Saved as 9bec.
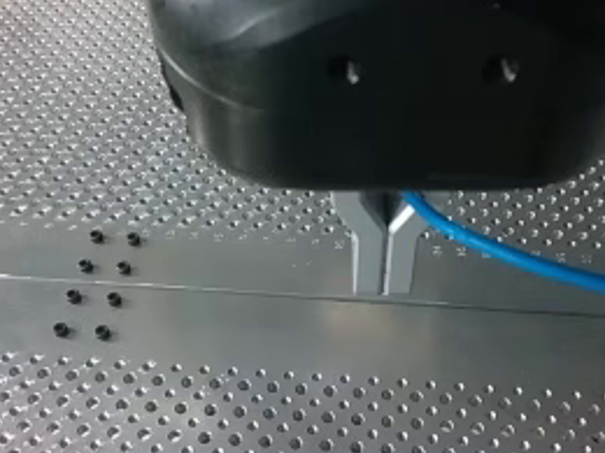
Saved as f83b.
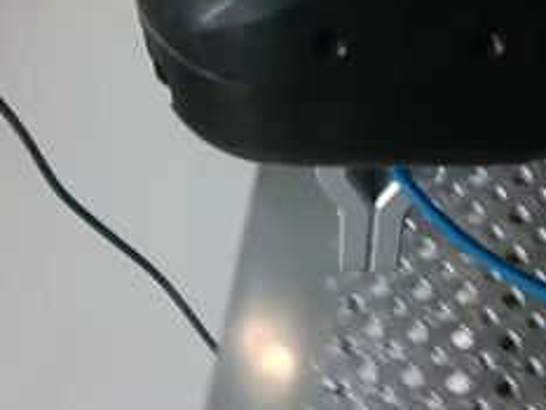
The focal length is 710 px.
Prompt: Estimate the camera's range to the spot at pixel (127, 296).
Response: 15.1 inches.

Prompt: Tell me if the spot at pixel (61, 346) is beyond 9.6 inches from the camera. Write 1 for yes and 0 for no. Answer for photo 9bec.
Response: 1

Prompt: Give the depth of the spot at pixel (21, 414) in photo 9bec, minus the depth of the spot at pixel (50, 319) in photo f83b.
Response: 3.5 inches.

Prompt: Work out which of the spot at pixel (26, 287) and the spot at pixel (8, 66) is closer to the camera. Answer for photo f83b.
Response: The spot at pixel (26, 287).

